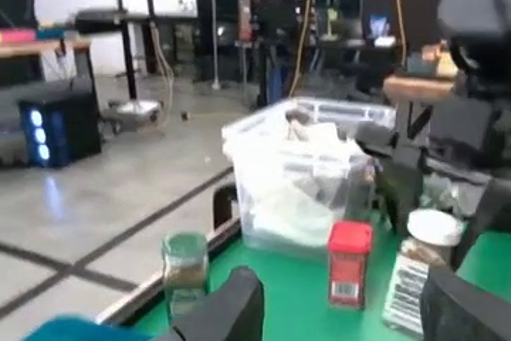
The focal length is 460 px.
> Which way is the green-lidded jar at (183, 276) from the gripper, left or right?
left
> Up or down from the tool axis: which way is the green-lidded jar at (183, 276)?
down
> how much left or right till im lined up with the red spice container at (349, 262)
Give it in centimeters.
right 4.7 cm
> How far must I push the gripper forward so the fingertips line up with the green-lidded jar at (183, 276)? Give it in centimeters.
30.5 cm
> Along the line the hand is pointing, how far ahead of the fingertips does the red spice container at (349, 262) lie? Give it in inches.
14.9 in
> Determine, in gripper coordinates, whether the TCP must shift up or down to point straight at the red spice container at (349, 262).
down
